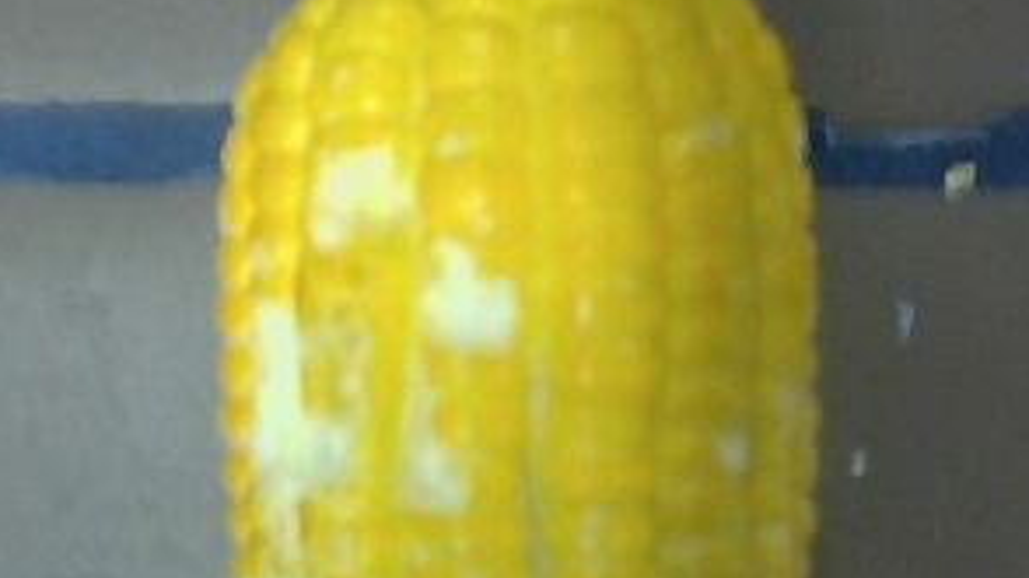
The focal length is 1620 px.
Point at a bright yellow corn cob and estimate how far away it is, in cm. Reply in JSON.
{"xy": [519, 274], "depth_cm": 11.5}
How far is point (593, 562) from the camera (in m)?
0.11
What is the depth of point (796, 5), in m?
0.20
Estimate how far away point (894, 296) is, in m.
0.20
